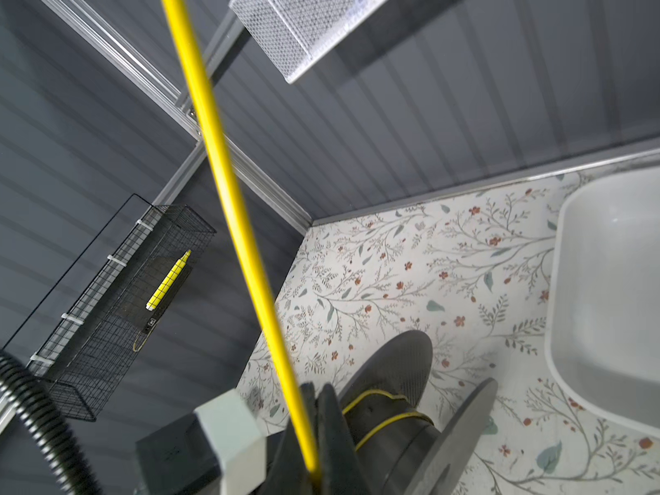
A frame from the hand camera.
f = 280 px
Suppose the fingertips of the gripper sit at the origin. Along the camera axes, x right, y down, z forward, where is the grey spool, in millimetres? 58, 106, 105
